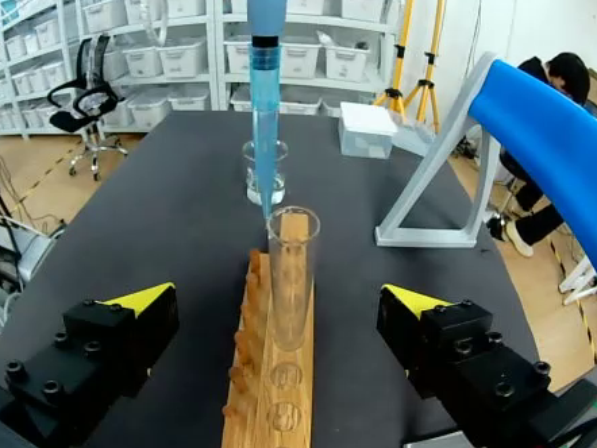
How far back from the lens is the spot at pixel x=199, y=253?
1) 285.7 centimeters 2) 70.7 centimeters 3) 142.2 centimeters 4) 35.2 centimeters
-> 4) 35.2 centimeters
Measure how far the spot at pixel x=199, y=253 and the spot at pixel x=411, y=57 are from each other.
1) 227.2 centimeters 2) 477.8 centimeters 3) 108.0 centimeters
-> 1) 227.2 centimeters
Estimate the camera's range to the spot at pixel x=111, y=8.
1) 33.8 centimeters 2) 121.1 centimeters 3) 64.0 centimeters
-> 2) 121.1 centimeters
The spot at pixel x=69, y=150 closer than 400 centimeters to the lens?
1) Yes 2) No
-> 1) Yes
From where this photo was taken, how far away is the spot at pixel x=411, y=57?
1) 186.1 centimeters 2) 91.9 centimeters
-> 1) 186.1 centimeters
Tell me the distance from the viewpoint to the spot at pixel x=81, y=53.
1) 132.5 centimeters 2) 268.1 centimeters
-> 1) 132.5 centimeters
